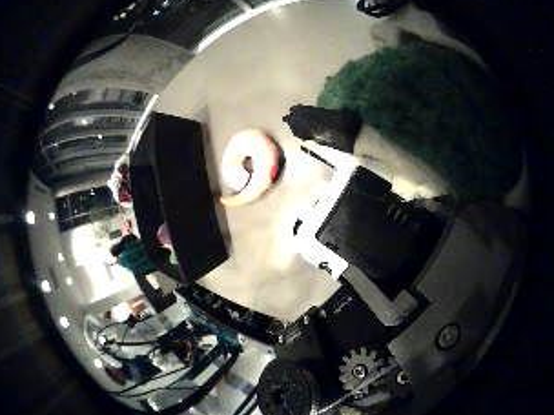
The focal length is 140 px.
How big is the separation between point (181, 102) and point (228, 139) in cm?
33.0

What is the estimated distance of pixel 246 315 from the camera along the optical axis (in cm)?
43.3

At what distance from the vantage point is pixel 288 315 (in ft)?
1.012

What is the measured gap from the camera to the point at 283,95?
21.4 cm

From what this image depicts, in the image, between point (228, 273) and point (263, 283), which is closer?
point (263, 283)

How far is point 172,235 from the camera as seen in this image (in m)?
0.227

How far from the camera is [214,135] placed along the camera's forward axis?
0.302 meters

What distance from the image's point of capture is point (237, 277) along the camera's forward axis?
0.361 metres

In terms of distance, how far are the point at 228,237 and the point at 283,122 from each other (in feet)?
0.961

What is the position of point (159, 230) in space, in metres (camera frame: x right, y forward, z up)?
(-0.409, 0.384, -0.080)

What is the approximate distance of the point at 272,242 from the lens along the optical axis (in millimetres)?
284

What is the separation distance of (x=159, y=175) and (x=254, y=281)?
33.0cm

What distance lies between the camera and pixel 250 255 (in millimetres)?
320

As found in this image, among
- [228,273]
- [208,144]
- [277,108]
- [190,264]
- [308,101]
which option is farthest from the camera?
[228,273]

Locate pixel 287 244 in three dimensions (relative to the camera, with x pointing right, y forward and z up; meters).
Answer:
(0.020, 0.270, -0.075)

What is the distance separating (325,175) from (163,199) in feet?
0.987

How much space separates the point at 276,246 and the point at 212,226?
0.557ft

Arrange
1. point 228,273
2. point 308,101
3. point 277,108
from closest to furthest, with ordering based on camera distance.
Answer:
point 308,101, point 277,108, point 228,273

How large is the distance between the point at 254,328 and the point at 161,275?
3265 millimetres

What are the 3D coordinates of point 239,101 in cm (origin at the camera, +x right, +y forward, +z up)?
(-8.4, 25.4, 23.9)

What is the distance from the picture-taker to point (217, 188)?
327mm

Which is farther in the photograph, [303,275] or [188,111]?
[188,111]

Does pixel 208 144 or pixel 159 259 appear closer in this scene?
pixel 208 144
